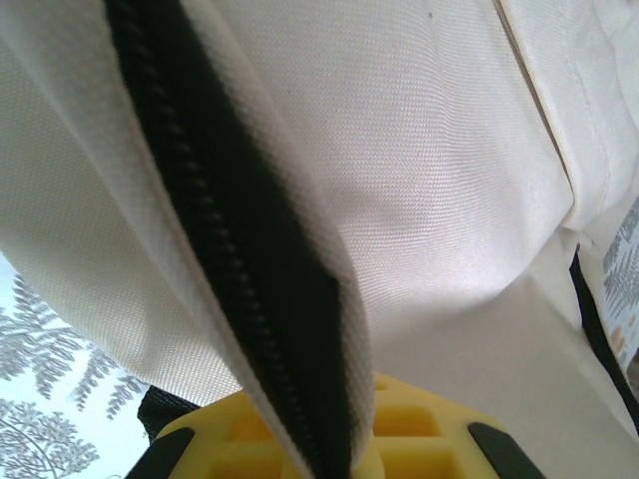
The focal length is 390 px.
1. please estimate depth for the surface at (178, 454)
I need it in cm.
It's about 5.6 cm away.
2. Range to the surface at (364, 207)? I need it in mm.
It's roughly 129 mm from the lens.
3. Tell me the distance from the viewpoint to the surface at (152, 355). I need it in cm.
About 11.6 cm from the camera.
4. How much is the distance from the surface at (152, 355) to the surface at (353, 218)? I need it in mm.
I'd say 75 mm.
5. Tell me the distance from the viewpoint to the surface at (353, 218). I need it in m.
Roughly 0.129 m.
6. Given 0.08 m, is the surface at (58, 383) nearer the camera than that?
no
